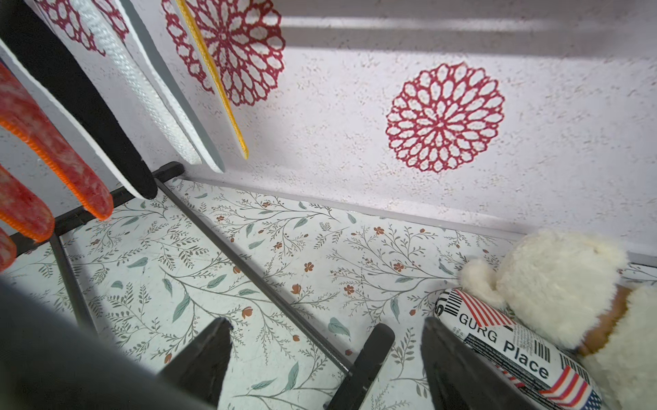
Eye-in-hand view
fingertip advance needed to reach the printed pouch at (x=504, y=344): 10.4 cm.
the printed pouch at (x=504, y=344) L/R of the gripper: Right.
